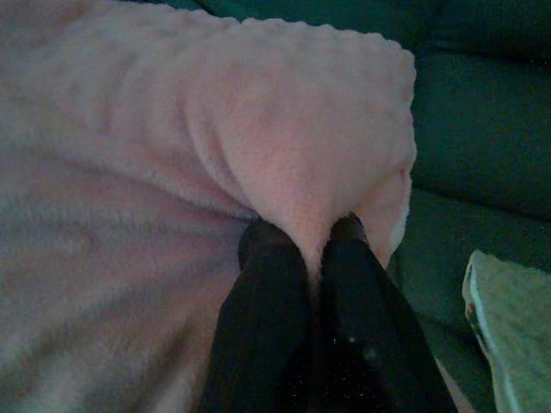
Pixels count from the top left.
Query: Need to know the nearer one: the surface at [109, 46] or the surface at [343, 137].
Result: surface at [343, 137]
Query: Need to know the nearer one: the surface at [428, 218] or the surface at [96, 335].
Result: surface at [96, 335]
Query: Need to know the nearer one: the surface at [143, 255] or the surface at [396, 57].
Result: surface at [143, 255]
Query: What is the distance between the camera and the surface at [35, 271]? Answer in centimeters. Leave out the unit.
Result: 7.9
